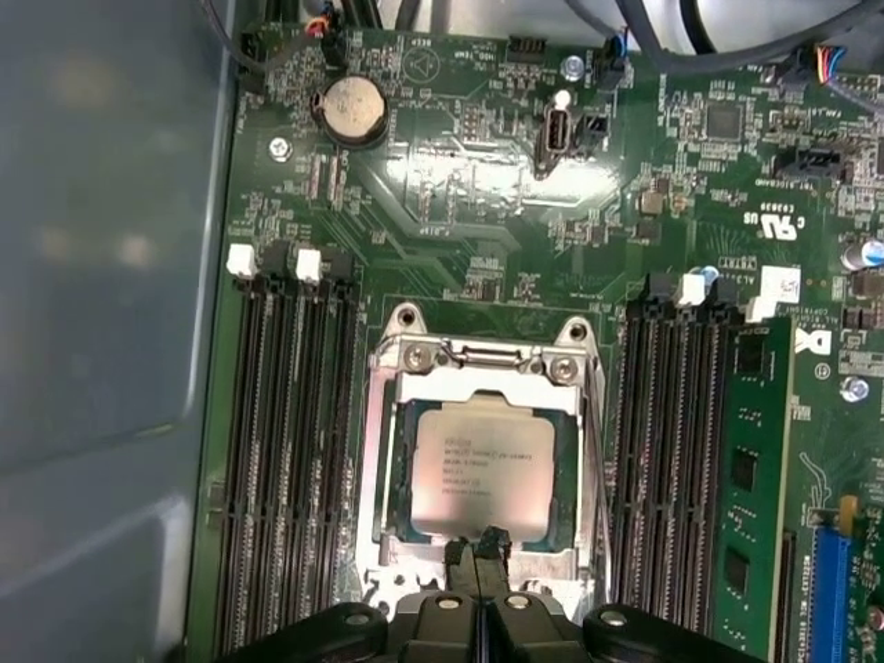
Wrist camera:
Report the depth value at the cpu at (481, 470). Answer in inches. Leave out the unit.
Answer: 6.7
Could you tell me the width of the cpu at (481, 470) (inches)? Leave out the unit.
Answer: 1.7
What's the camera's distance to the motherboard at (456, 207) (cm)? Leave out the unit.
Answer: 18.2
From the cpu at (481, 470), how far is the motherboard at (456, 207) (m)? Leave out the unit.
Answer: 0.085
